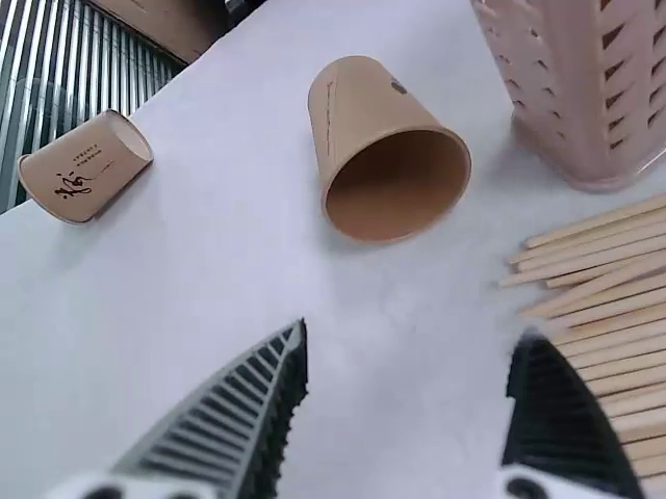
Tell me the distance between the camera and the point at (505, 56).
Looking through the camera, the point at (505, 56) is about 18.4 cm away.
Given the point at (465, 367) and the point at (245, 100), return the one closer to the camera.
Depth-wise, of the point at (465, 367) and the point at (245, 100), the nearer is the point at (465, 367).
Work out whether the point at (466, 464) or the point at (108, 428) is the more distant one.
Between the point at (108, 428) and the point at (466, 464), the one that lies farther from the camera is the point at (108, 428).
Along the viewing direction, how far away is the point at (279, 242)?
In camera coordinates, the point at (279, 242) has a depth of 27.7 cm.
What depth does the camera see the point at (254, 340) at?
The camera is separated from the point at (254, 340) by 26.5 cm.
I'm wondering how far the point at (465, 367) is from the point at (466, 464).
The point at (465, 367) lies at a distance from the point at (466, 464) of about 3.8 cm.
